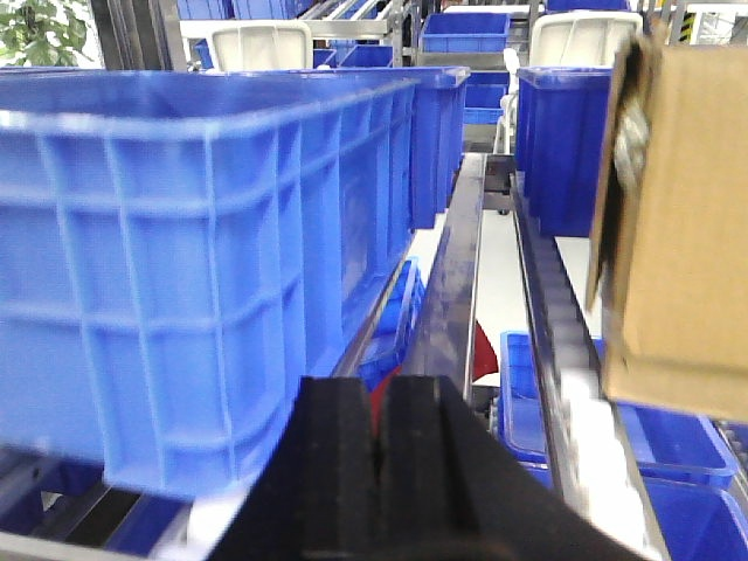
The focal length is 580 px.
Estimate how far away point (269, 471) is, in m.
0.087
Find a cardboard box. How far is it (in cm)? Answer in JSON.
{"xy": [669, 257], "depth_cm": 28.1}
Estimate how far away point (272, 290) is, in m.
0.249
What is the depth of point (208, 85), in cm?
59.8
